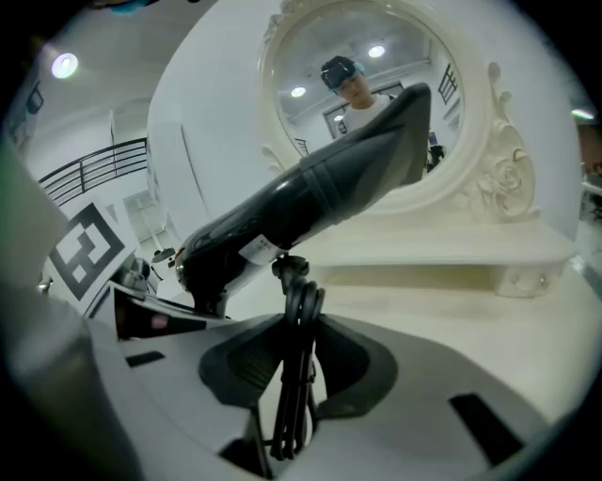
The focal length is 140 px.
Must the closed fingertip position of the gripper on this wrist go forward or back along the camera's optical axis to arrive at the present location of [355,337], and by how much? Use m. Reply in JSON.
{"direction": "back", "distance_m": 0.045}

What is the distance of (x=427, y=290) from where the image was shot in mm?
209

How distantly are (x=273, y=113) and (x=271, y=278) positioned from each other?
527 mm

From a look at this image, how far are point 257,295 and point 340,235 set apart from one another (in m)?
0.311

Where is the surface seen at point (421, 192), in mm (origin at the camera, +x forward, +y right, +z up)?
(219, 231, 95)

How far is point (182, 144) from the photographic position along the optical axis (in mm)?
667

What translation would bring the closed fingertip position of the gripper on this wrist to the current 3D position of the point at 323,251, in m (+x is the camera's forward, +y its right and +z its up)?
(0.244, 0.059, 0.028)

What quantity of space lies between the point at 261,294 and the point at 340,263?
28.0 centimetres

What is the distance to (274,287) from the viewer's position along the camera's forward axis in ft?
1.394

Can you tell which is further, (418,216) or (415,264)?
(418,216)

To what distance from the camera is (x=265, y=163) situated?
409 mm

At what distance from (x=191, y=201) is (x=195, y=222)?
5.36 inches

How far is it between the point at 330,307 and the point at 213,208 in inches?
35.72

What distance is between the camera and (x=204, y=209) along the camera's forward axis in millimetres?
821

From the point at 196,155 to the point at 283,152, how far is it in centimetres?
76.4

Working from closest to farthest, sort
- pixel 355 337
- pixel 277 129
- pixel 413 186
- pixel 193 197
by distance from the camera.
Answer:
pixel 355 337 < pixel 413 186 < pixel 277 129 < pixel 193 197

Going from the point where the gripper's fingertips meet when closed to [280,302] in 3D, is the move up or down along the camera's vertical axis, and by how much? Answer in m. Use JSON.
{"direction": "down", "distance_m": 0.110}

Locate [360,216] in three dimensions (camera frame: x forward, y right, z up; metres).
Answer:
(0.323, 0.140, 0.059)

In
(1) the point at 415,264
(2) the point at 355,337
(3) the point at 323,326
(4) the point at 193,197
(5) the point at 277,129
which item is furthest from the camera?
(4) the point at 193,197

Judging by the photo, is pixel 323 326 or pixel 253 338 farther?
pixel 323 326

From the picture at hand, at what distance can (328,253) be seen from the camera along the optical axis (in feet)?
1.065

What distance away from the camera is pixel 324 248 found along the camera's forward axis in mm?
366

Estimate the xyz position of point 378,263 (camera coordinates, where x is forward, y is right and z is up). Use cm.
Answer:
(23.0, 13.4, -3.9)

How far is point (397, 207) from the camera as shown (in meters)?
0.258

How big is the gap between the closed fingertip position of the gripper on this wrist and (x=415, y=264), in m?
0.207

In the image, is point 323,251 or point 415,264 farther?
point 323,251

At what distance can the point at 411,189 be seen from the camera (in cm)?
23.1
